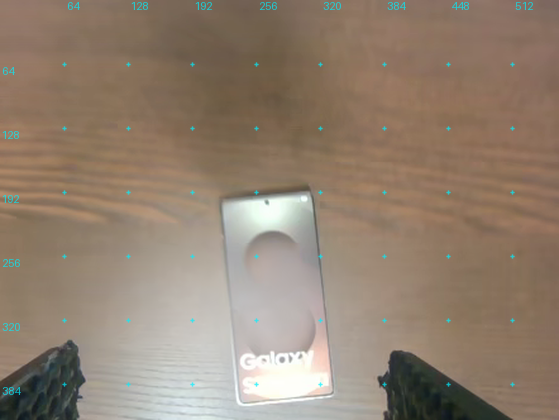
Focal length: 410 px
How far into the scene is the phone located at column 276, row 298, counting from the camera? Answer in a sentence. The camera is separated from the phone located at column 276, row 298 by 32.8 centimetres.
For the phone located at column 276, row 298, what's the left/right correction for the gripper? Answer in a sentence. I need to move sideways to line up with the phone located at column 276, row 298, and the move is 2.7 centimetres right.
